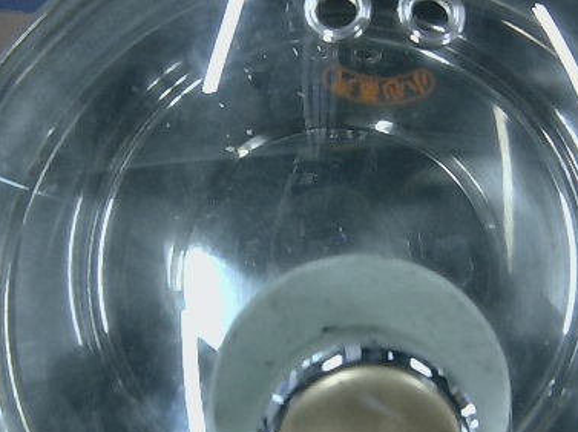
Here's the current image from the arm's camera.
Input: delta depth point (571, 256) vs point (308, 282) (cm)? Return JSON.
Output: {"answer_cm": 9.4}
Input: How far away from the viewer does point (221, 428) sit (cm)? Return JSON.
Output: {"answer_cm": 15.2}
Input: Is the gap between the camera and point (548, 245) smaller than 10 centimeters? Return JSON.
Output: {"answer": false}
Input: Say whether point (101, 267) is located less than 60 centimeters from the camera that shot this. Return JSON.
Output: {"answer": true}
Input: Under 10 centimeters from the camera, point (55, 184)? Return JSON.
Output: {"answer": false}
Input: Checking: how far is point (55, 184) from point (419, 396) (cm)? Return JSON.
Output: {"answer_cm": 13.1}
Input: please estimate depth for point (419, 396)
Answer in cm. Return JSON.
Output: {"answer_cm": 12.9}
